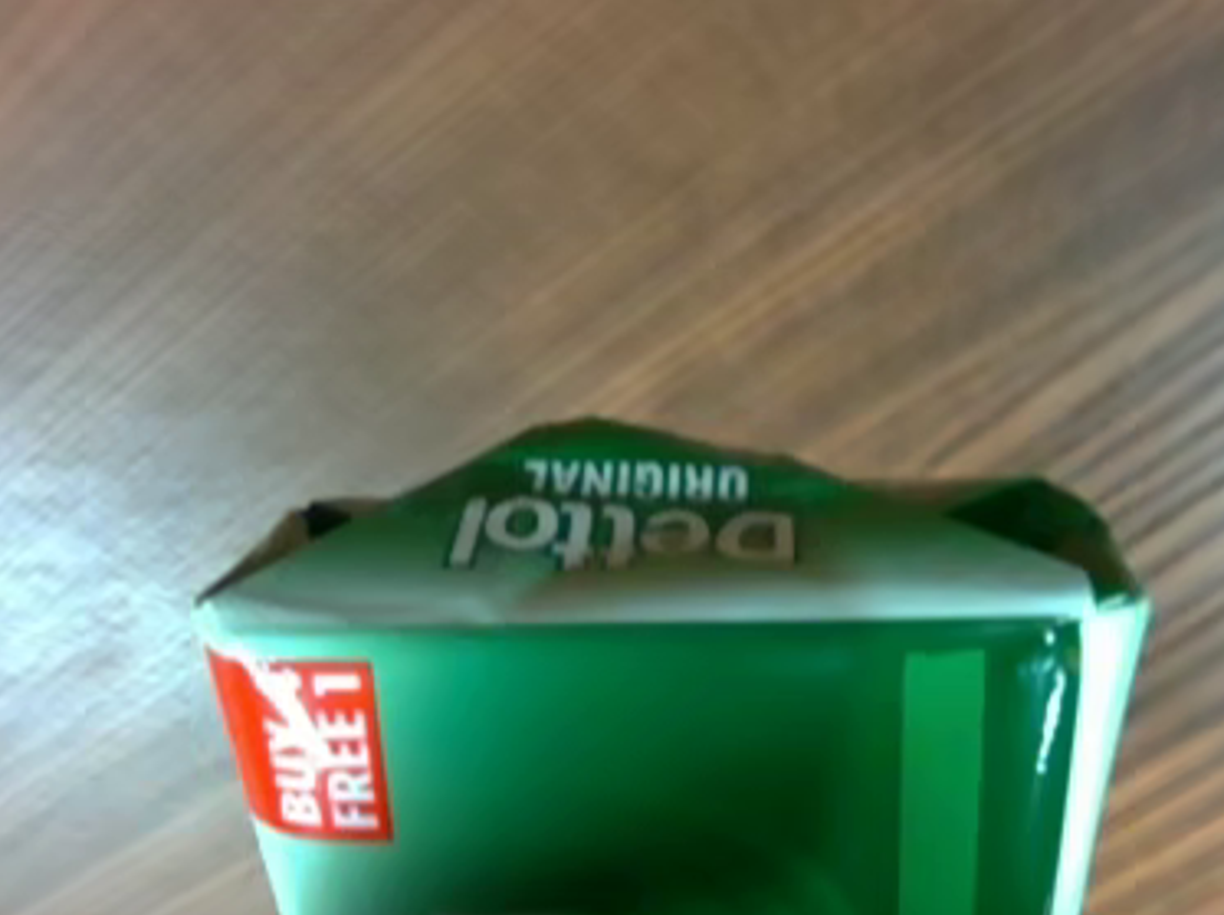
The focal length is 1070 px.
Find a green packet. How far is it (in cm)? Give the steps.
Position in the image: (674, 696)
Opposite edges: (247, 796), (1100, 796)
Size in pixels = 1100 - 247 = 853 px
Real size ≈ 5.0 cm
Distance from the camera = focal length × real size / size in pixels = 1070 × 5.0 / 853 = 6.3 cm
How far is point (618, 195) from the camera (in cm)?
14.9
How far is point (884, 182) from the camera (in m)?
0.146
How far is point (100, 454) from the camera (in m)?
0.167
